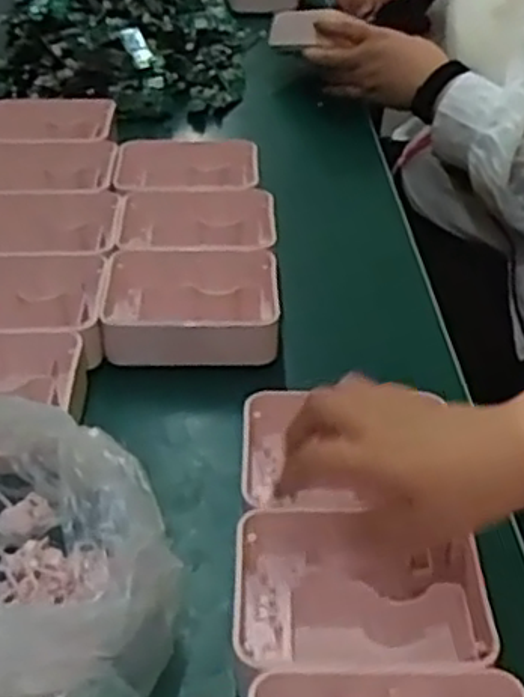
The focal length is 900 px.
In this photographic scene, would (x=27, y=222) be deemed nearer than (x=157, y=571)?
No

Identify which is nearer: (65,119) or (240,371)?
(240,371)

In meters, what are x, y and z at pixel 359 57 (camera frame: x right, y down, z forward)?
(0.104, -0.311, 0.960)

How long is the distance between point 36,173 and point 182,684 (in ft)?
1.572

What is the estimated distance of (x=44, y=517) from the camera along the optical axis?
50.6 cm

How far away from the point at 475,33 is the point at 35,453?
2.382 feet

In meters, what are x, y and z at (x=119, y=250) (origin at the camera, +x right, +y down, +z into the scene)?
(-0.109, -0.075, 0.687)

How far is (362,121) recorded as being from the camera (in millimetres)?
979

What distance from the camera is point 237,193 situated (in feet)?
2.503

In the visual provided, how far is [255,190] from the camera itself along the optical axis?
76.7cm

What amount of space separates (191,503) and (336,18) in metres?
0.616

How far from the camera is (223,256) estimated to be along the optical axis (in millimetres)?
688

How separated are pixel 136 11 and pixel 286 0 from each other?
299 millimetres

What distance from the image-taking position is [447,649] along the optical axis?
0.459 meters

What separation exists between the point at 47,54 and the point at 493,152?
1.601 feet

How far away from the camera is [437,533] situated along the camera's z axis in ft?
1.363

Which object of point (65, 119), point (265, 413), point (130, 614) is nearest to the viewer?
point (130, 614)

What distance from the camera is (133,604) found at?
40.6cm

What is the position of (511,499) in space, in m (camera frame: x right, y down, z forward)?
(0.113, 0.068, 0.405)

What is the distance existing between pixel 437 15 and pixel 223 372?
0.672 metres

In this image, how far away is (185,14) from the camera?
107.0 cm

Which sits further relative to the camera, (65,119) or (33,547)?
(65,119)

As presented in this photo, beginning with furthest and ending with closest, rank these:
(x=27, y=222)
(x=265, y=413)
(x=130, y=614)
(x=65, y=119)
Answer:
(x=65, y=119)
(x=27, y=222)
(x=265, y=413)
(x=130, y=614)
